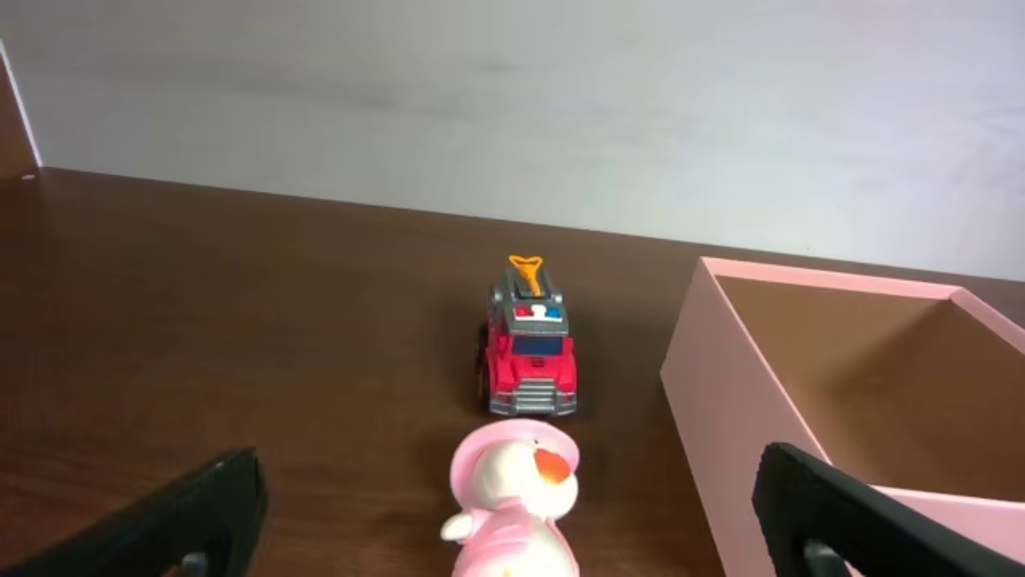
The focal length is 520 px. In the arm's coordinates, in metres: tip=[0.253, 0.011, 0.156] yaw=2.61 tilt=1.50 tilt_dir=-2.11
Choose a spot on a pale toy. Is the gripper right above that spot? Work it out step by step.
Pale toy: pixel (518, 455)
Spot straight below the gripper: below the picture
Error right in the picture ~ 0.017 m
Error up in the picture ~ 0.113 m
Picture right, in the arm's axes = (cos(yaw), sin(yaw)) = (cos(2.61), sin(2.61)) = (-0.862, 0.507)
Picture up, in the arm's axes = (-sin(yaw), cos(yaw)) = (-0.507, -0.862)
Move = error right * picture right + error up * picture up = 0.017 * (-0.862, 0.507) + 0.113 * (-0.507, -0.862) = (-0.072, -0.089) m
New position = tip + move = (0.253, 0.011) + (-0.072, -0.089) = (0.181, -0.078) m
Length of the move = sqrt((-0.072)**2 + (-0.089)**2) = 0.114 m
Lined up (within 0.02 m)? 0.114 >= 0.02, so no
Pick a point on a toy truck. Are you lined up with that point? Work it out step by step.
Toy truck: pixel (524, 347)
Spot straight below the gripper: below the picture
Error right in the picture ~ 0.020 m
Error up in the picture ~ 0.191 m
Picture right, in the arm's axes = (cos(yaw), sin(yaw)) = (cos(2.61), sin(2.61)) = (-0.862, 0.507)
Picture up, in the arm's axes = (-sin(yaw), cos(yaw)) = (-0.507, -0.862)
Move = error right * picture right + error up * picture up = 0.020 * (-0.862, 0.507) + 0.191 * (-0.507, -0.862) = (-0.114, -0.155) m
New position = tip + move = (0.253, 0.011) + (-0.114, -0.155) = (0.139, -0.144) m
Length of the move = sqrt((-0.114)**2 + (-0.155)**2) = 0.192 m
Lined up (within 0.02 m)? 0.192 >= 0.02, so no
